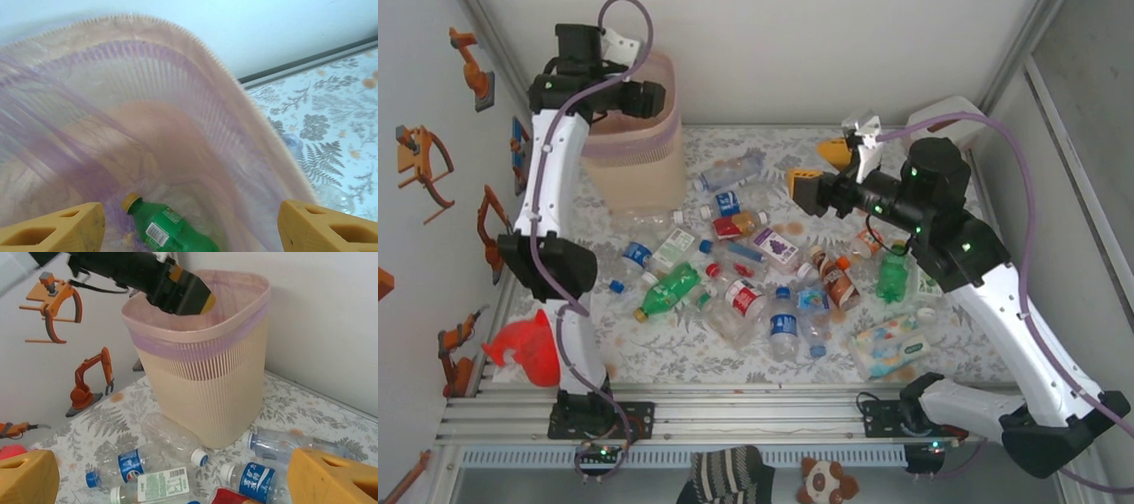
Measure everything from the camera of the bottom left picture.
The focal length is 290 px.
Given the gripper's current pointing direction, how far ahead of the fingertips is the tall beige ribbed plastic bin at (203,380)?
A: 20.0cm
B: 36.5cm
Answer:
B
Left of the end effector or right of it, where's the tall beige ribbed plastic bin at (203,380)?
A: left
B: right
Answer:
B
